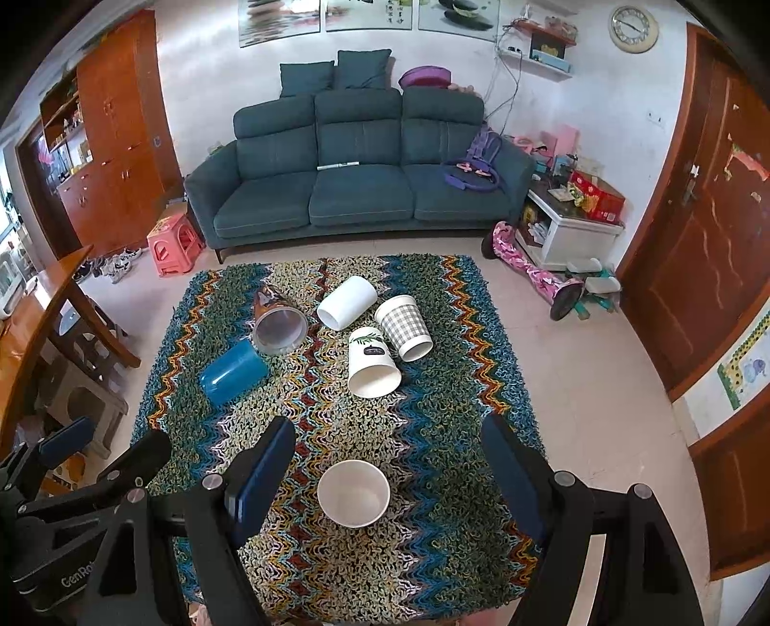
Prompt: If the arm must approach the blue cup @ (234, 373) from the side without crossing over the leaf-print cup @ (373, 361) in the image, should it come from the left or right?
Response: Left

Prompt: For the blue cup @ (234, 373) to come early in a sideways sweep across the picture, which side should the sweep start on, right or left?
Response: Left

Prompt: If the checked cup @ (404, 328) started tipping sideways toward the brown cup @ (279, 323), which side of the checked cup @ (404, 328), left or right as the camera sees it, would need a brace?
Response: Left

